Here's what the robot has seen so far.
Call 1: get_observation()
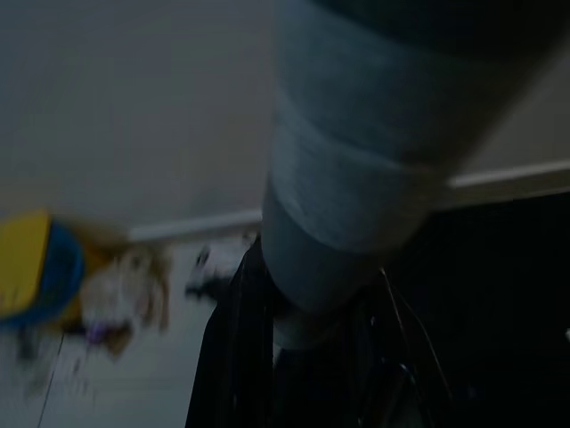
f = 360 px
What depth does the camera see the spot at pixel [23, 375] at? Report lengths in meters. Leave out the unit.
0.937

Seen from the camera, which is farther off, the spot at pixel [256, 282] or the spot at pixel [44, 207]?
spot at pixel [44, 207]

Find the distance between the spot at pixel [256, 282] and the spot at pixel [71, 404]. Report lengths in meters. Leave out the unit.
1.063

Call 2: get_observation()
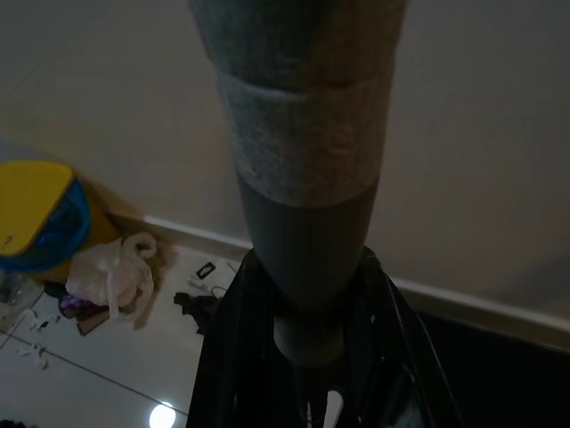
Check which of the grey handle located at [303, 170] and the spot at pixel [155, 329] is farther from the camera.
spot at pixel [155, 329]

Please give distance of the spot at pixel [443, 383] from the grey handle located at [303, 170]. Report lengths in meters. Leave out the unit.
0.046

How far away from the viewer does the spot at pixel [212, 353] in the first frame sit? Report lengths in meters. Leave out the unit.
0.066

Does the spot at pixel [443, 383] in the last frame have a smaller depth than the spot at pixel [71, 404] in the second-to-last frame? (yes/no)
Yes

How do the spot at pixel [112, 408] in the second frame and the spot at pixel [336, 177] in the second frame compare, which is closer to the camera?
spot at pixel [336, 177] in the second frame

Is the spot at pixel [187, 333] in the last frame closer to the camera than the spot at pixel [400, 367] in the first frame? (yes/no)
No

